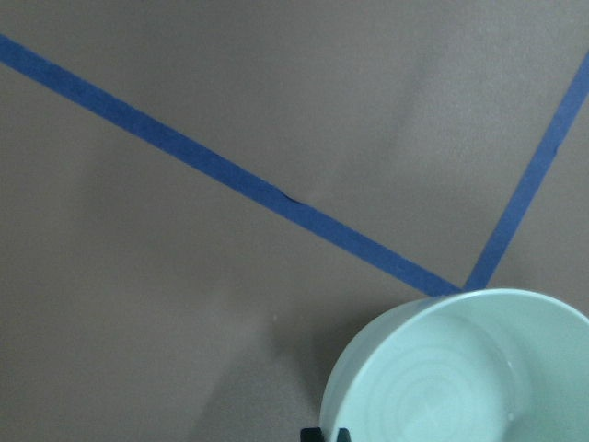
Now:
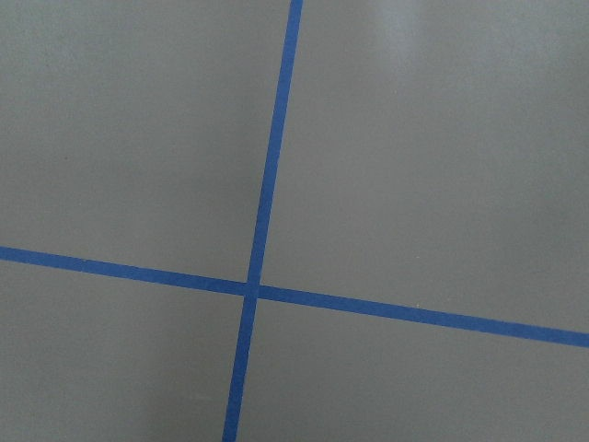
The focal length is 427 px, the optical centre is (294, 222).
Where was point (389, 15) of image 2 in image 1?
out of view
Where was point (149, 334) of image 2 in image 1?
out of view
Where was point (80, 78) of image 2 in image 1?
out of view
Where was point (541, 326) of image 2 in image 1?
[108, 93]
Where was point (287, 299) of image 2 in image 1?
out of view
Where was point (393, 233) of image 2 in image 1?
out of view
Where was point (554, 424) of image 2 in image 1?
[65, 252]
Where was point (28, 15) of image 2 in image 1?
out of view
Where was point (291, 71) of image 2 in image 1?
out of view
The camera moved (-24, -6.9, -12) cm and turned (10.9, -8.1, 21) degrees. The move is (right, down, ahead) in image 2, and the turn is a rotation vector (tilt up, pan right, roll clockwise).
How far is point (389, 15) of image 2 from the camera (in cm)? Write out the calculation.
In image 1: out of view, so can't triangulate
Depth by eye ≈ 34.5 cm
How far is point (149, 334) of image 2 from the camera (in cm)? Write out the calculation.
In image 1: out of view, so can't triangulate
Depth by eye ≈ 32.4 cm
